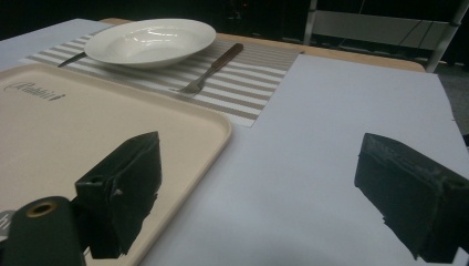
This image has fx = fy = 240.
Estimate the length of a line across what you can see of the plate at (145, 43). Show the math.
Physical span ≈ 20.5 cm
Edges: (87, 43), (211, 43)
Span in the image = 211 − 87 = 124 px
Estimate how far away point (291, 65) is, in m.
0.39
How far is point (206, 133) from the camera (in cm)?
26.1
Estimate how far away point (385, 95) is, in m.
0.32
